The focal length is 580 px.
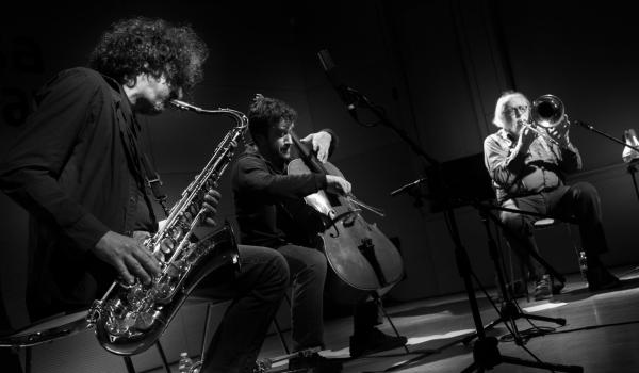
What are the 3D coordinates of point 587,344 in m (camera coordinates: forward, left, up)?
(2.58, -1.19, -0.70)

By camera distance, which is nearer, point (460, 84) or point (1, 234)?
point (1, 234)

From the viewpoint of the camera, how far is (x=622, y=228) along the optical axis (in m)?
5.55

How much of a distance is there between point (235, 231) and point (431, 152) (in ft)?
7.73

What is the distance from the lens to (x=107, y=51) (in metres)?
2.26

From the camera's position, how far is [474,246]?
6184 millimetres

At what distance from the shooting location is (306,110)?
281 inches

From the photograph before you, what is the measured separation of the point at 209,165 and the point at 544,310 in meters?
2.37

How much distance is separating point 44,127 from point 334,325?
4.43 m

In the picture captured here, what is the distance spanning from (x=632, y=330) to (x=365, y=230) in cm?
145

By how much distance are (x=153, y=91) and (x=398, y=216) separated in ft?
15.2

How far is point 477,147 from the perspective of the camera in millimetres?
6250

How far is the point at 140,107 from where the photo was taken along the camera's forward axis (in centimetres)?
229

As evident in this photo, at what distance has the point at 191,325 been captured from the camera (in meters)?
5.18

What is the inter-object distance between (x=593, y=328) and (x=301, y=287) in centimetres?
153

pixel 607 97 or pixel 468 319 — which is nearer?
pixel 468 319

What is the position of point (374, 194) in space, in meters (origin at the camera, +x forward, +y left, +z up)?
(6.80, -0.64, -0.09)

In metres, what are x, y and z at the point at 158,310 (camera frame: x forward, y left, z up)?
(2.10, 0.58, -0.45)

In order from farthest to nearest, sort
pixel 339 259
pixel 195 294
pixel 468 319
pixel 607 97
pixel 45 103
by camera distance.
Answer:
pixel 607 97 > pixel 468 319 > pixel 339 259 > pixel 195 294 > pixel 45 103

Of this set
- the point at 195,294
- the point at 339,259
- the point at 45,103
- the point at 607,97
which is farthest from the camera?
the point at 607,97

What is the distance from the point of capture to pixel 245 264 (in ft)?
7.79

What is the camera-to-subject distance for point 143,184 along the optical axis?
7.09ft

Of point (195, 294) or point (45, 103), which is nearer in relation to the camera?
point (45, 103)
